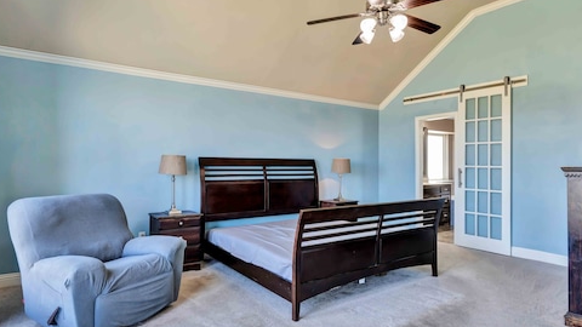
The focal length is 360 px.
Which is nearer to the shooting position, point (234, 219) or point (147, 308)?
point (147, 308)

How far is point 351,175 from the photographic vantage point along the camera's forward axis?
6.64m

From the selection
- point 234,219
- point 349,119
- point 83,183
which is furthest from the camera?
point 349,119

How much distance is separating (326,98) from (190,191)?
9.40 feet

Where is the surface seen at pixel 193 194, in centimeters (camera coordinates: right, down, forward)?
(-132, 42, 491)

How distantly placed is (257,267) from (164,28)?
2839mm

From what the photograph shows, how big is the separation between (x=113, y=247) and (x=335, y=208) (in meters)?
2.01

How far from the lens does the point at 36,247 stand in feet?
9.30

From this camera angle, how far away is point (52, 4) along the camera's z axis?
3.54 m

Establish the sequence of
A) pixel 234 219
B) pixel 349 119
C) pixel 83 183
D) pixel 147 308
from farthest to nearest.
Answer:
1. pixel 349 119
2. pixel 234 219
3. pixel 83 183
4. pixel 147 308

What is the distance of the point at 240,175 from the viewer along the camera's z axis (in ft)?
17.4

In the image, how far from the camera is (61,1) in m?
3.54

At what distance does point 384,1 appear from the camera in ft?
9.30

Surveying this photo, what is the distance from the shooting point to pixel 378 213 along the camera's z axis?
3.40m

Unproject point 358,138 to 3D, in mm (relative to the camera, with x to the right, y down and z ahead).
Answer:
(1251, -459, 6729)

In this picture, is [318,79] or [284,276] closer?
[284,276]

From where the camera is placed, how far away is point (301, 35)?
4777mm

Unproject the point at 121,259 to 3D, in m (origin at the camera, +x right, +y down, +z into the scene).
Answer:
(-1.41, 0.81, 3.02)

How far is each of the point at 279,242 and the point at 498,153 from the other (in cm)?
358

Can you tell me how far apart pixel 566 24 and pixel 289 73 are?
11.7 ft

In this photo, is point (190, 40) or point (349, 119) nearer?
point (190, 40)

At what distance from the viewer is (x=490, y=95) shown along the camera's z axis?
521 cm

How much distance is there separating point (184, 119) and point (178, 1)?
1.54m
